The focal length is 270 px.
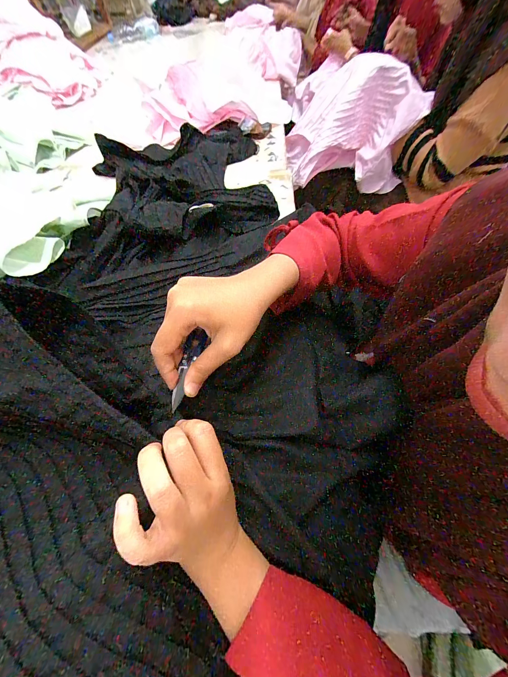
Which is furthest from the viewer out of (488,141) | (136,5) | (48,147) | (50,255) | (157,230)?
(136,5)

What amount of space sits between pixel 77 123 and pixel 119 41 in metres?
1.20

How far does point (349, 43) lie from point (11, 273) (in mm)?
1523

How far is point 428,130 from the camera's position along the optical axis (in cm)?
68.9

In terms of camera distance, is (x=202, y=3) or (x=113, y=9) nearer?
(x=113, y=9)

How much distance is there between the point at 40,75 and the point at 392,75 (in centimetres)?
119.6

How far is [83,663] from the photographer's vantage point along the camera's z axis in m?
0.19

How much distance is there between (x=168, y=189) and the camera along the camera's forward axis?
529 mm

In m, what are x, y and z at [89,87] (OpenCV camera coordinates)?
(-0.668, -1.020, 1.091)

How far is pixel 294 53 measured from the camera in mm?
1080

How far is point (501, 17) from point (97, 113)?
1.31 meters

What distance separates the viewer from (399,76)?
2.126ft

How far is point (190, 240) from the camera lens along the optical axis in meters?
0.47

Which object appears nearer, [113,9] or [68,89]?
[68,89]

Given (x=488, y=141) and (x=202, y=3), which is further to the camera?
(x=202, y=3)

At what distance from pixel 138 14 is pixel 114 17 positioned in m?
0.16

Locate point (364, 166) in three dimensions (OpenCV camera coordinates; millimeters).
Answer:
(317, -493, 765)

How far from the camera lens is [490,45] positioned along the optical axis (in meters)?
0.54

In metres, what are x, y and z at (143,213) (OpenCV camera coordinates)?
(-0.195, -0.221, 0.473)

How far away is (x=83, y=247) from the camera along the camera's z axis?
1.482 ft

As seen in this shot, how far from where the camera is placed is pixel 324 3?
1.06 metres

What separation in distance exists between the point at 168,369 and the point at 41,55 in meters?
1.48

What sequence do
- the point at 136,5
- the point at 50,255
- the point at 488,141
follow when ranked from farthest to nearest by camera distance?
the point at 136,5 > the point at 488,141 > the point at 50,255
